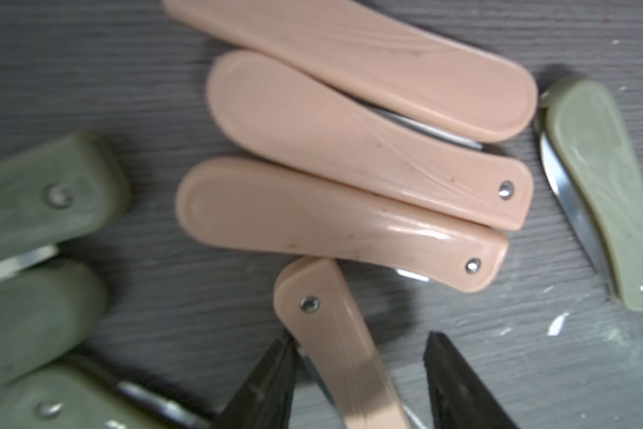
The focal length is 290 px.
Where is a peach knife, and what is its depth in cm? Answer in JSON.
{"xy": [324, 310], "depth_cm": 8.3}
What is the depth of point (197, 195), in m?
0.070
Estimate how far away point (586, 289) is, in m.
0.115
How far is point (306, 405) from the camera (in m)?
0.099
